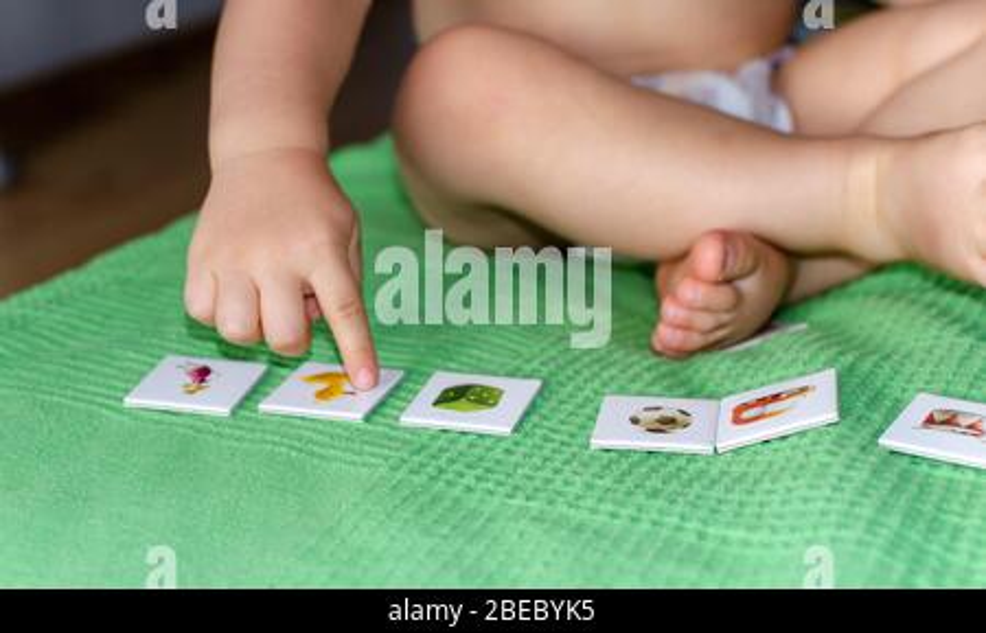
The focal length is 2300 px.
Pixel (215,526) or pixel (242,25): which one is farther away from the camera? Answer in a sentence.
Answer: Between pixel (215,526) and pixel (242,25), the one lying at greater depth is pixel (242,25).
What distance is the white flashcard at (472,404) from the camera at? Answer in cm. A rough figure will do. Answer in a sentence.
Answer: The white flashcard at (472,404) appears at a camera distance of 88 centimeters.
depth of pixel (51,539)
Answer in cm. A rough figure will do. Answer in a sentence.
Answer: In camera coordinates, pixel (51,539) has a depth of 81 centimeters.
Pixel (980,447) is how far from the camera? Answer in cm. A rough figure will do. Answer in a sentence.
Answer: The picture puts pixel (980,447) at a depth of 82 centimeters.
